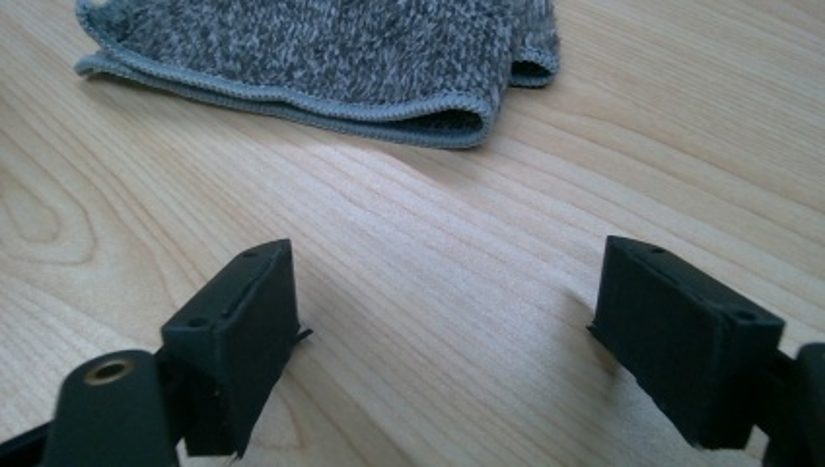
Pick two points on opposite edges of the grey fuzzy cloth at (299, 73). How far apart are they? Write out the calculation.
Physical size ≈ 16.0 cm
Endpoints: (80, 73), (553, 73)
Size in pixels = 553 − 80 = 473 px
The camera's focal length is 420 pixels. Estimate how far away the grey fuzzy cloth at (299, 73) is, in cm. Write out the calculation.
Depth = focal length × physical size ÷ size in pixels = 420 × 16.0 ÷ 473 = 14.2 cm
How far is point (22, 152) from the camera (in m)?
0.131
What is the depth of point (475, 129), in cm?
12.8
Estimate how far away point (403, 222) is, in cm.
12.0
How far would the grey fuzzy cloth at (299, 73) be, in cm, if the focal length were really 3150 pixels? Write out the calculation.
Depth = focal length × physical size ÷ size in pixels = 3150 × 16.0 ÷ 473 = 106.6 cm
